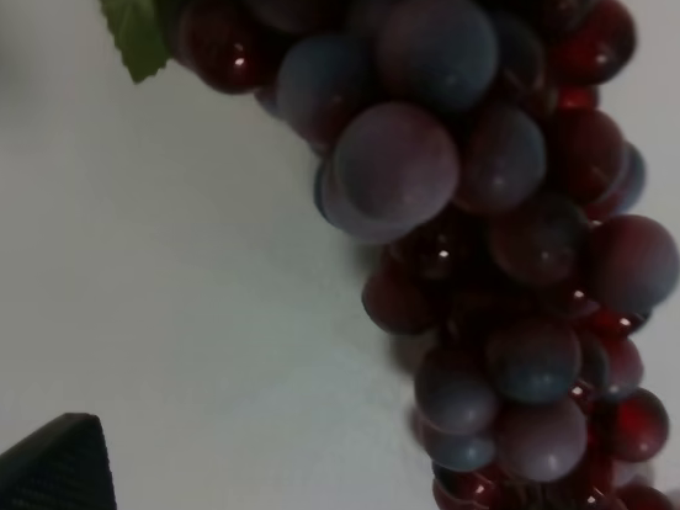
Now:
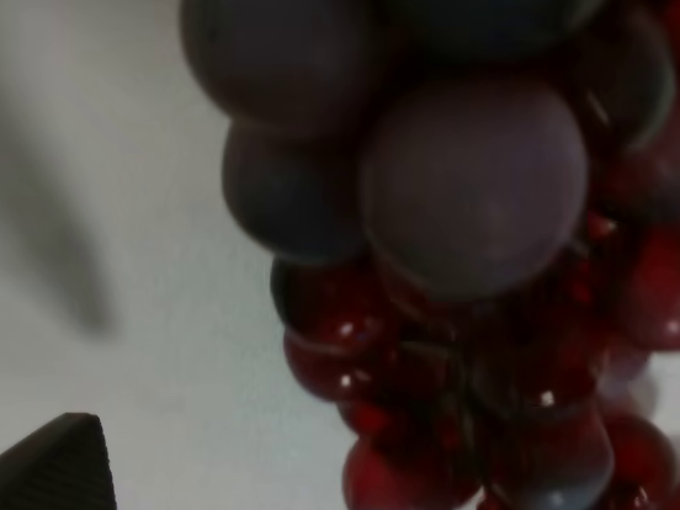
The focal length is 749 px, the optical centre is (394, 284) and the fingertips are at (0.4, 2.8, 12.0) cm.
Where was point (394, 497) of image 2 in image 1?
out of view
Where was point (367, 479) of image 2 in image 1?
out of view
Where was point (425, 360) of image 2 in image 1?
[516, 490]
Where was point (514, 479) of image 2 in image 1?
out of view
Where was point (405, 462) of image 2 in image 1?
out of view
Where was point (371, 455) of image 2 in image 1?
out of view
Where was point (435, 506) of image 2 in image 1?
out of view
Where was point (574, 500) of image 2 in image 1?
out of view
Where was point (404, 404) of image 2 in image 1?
out of view
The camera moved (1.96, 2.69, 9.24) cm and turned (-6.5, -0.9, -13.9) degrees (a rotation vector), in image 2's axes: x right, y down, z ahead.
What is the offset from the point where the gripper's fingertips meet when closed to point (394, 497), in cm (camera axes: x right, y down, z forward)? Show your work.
Match in image 1: out of view, so can't triangulate
Depth by eye: about 11.4 cm
Right of the camera = (x - centre x) * depth / focal length = (394 - 394) * 11.4 / 749 = 0.0 cm
Down from the camera = (y - centre y) * depth / focal length = (497 - 284) * 11.4 / 749 = 3.2 cm
From the fingertips = (right, down, depth) - fingertips = (0.0, 3.2, 11.4) - (0.4, 2.8, 12.0) = (-0.4, 0.4, -0.6) cm
Between the fingers? yes
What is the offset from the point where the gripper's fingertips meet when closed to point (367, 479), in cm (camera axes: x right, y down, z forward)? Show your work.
Match in image 1: out of view, so can't triangulate
Depth by eye: about 11.6 cm
Right of the camera = (x - centre x) * depth / focal length = (367 - 394) * 11.6 / 749 = -0.4 cm
Down from the camera = (y - centre y) * depth / focal length = (479 - 284) * 11.6 / 749 = 3.0 cm
From the fingertips = (right, down, depth) - fingertips = (-0.4, 3.0, 11.6) - (0.4, 2.8, 12.0) = (-0.8, 0.2, -0.4) cm
Between the fingers? yes
